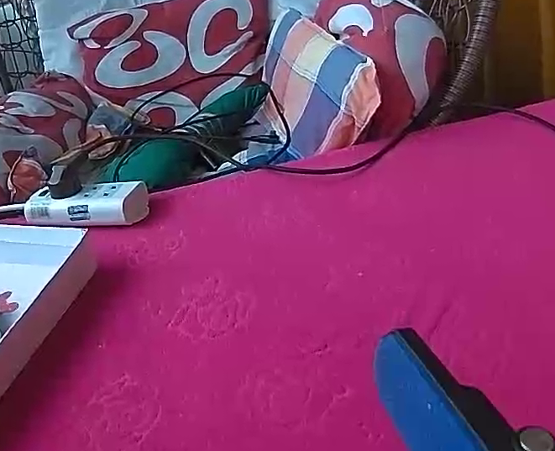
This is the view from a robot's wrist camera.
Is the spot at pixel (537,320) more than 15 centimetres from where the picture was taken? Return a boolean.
true
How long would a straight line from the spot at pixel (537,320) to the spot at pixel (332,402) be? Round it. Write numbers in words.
fourteen centimetres
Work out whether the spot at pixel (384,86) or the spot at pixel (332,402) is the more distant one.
the spot at pixel (384,86)
